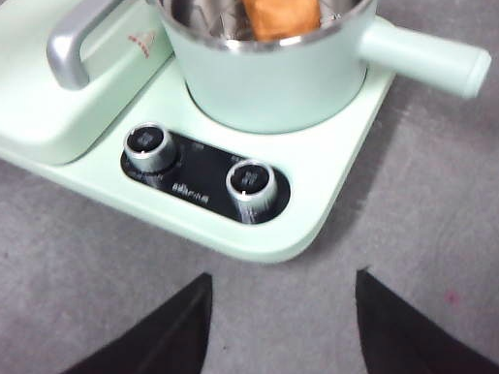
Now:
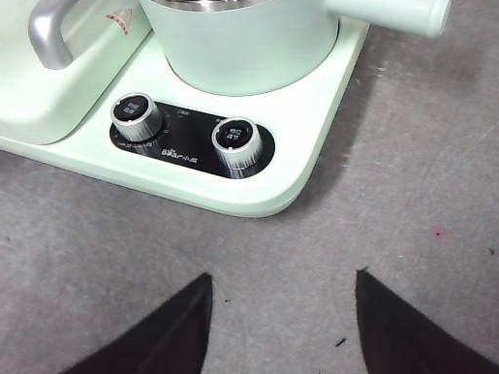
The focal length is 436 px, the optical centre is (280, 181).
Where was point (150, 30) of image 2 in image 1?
[172, 53]
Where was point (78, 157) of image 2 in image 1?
[87, 182]
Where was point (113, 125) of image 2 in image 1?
[125, 153]
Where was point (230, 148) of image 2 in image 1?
[243, 192]
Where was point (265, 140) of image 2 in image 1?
[281, 187]
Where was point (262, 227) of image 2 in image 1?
[268, 271]
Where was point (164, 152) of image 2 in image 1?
[175, 186]
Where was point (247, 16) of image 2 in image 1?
[276, 62]
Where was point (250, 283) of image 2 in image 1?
[251, 331]
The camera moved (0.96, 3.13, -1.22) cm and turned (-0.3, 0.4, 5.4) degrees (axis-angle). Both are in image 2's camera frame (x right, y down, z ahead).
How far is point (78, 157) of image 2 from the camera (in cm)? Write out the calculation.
In image 1: (87, 182)
Lens distortion: small
Without the rotation = (87, 182) rotated by (0.3, -0.4, -5.4) degrees = (84, 198)
Parallax in y = 198 - 157 = 41 px
Pixels from centre = 198 - 181 = 17 px
Depth = (focal length * move down - pixels from centre * move ahead) / parallax = (436 * 3.13 - 17 * (-1.22)) / 41 = (1364.68 - (-20.74)) / 41 = 1385.42 / 41 = 33.8 cm
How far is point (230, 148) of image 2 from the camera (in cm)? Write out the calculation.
In image 1: (243, 192)
Lens distortion: small
Without the rotation = (243, 192) rotated by (0.3, -0.4, -5.4) degrees = (241, 193)
Parallax in y = 193 - 148 = 45 px
Pixels from centre = 193 - 181 = 12 px
Depth = (focal length * move down - pixels from centre * move ahead) / parallax = (436 * 3.13 - 12 * (-1.22)) / 45 = (1364.68 - (-14.64)) / 45 = 1379.32 / 45 = 30.7 cm
